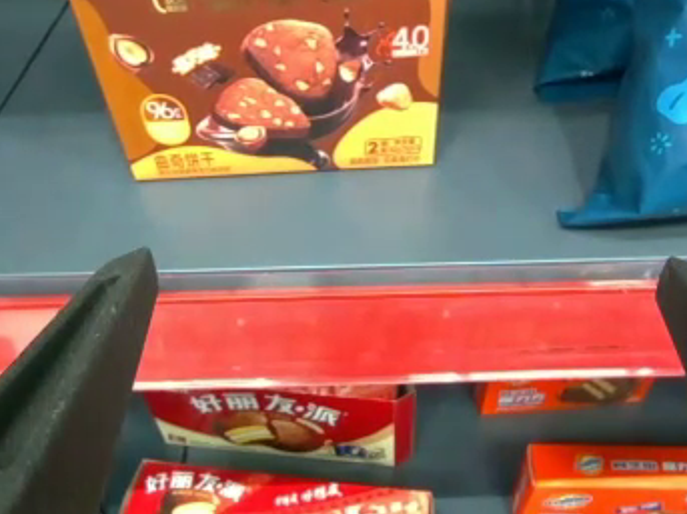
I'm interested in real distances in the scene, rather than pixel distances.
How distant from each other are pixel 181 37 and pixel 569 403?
1.746ft

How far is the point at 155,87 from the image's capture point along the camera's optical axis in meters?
0.26

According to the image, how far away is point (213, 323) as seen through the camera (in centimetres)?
25.4

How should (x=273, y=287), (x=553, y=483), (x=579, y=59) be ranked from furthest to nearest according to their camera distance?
(x=553, y=483) > (x=579, y=59) > (x=273, y=287)

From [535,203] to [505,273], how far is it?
1.60 inches

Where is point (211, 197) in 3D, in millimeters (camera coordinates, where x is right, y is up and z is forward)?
(-56, 25, 285)

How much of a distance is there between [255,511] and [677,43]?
41.2 cm

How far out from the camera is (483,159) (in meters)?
0.30

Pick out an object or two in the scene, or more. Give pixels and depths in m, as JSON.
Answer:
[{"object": "brown cookie box", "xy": [261, 55], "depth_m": 0.255}]

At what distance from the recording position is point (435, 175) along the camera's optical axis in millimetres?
292

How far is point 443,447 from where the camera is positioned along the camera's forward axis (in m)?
0.62

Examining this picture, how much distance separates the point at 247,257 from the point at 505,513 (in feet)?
1.43

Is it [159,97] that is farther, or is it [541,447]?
[541,447]

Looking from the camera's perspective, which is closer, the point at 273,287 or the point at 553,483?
the point at 273,287

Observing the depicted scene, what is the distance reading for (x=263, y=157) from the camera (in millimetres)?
287

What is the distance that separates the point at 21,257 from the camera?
0.26 m

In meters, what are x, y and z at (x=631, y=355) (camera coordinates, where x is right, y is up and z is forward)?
(0.117, -0.040, 0.261)

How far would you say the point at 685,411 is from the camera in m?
0.62
